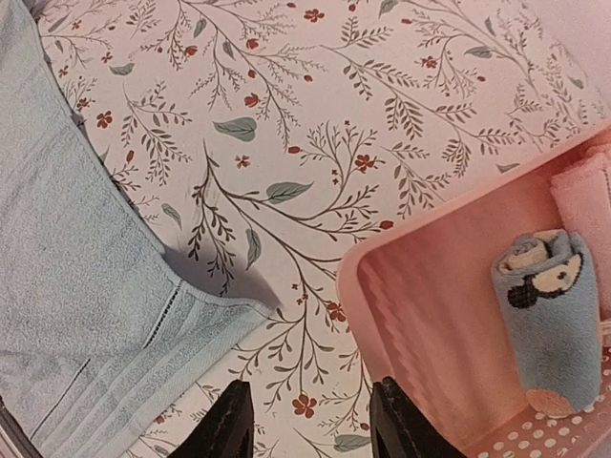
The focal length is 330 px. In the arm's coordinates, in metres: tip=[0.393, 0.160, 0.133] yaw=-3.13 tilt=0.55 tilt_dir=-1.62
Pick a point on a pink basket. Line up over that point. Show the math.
Pink basket: pixel (418, 300)
Where the gripper would land: (304, 323)
Offset right in the picture ≈ 0.078 m
Offset up in the picture ≈ 0.014 m
Picture right, in the arm's axes = (cos(yaw), sin(yaw)) = (cos(-3.13), sin(-3.13)) = (-1.000, -0.012)
Picture up, in the arm's axes = (-sin(yaw), cos(yaw)) = (0.012, -1.000)
Move = offset right × picture right + offset up × picture up = 0.078 × (-1.000, -0.012) + 0.014 × (0.012, -1.000) = (-0.078, -0.015) m
Goal = tip + move = (0.393, 0.160) + (-0.078, -0.015) = (0.315, 0.145) m
Distance to move = √((-0.078)² + (-0.015)²) = 0.079 m
Lined up before moving (within 0.02 m)? 0.079 ≥ 0.02, so no
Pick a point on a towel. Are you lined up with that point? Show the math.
Towel: pixel (107, 336)
Where the gripper would land: (304, 323)
Offset right in the picture ≈ -0.153 m
Offset up in the picture ≈ -0.015 m
Picture right, in the arm's axes = (cos(yaw), sin(yaw)) = (cos(-3.13), sin(-3.13)) = (-1.000, -0.012)
Picture up, in the arm's axes = (-sin(yaw), cos(yaw)) = (0.012, -1.000)
Move = offset right × picture right + offset up × picture up = -0.153 × (-1.000, -0.012) + (-0.015) × (0.012, -1.000) = (0.153, 0.017) m
Goal = tip + move = (0.393, 0.160) + (0.153, 0.017) = (0.546, 0.177) m
Distance to move = √(0.153² + 0.017²) = 0.154 m
Lined up (within 0.02 m)? 0.154 ≥ 0.02, so no
